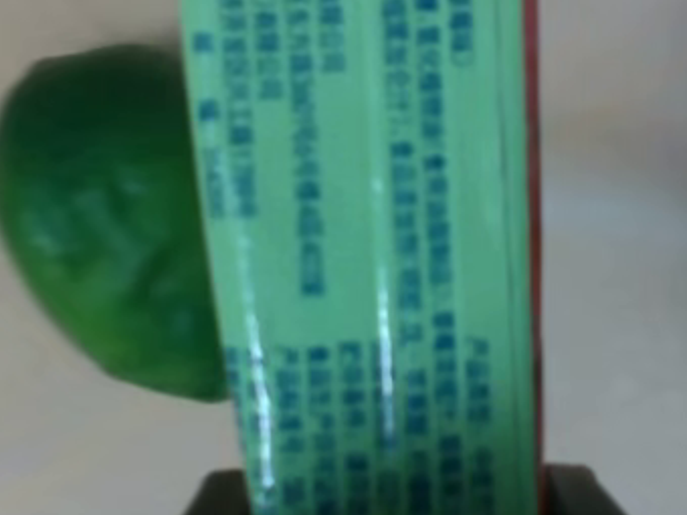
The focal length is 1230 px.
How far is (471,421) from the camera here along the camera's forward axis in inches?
3.87

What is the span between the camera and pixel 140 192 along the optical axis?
24.8cm

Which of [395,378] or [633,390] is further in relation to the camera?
[633,390]

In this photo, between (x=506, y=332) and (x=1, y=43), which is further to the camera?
(x=1, y=43)

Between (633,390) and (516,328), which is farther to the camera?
(633,390)

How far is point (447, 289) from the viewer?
0.097 m

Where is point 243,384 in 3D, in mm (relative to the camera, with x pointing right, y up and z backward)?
(-8, -10, -99)

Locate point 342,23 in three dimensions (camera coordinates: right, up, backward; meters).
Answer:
(0.000, 0.018, -0.094)

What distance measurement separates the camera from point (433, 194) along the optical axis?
0.314 feet

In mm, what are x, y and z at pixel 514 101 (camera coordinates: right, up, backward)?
(13, 12, -95)

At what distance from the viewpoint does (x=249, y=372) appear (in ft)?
0.323

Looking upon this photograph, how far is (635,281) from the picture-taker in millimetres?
307

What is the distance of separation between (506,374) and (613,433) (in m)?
0.225

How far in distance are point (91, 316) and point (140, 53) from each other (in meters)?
0.059

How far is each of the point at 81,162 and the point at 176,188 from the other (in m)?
0.020

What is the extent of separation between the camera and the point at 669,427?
0.312m

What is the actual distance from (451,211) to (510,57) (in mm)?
13

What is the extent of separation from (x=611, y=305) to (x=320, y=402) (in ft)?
0.726

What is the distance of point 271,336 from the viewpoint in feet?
0.321

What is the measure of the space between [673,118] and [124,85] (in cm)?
13.4

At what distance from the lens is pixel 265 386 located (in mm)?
98
